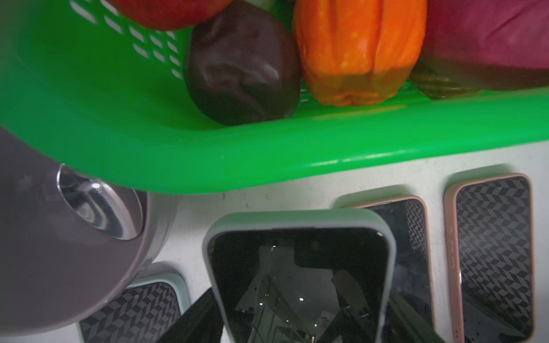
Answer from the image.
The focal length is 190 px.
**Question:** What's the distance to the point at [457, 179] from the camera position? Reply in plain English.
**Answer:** Close to 16.6 cm.

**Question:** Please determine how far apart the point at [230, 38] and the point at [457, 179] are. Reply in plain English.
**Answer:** 20.3 cm

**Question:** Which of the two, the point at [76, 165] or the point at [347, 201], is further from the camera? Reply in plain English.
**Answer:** The point at [347, 201], I'd say.

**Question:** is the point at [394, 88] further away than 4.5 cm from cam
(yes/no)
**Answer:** Yes

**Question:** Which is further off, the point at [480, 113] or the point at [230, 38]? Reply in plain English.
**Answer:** It's the point at [230, 38].

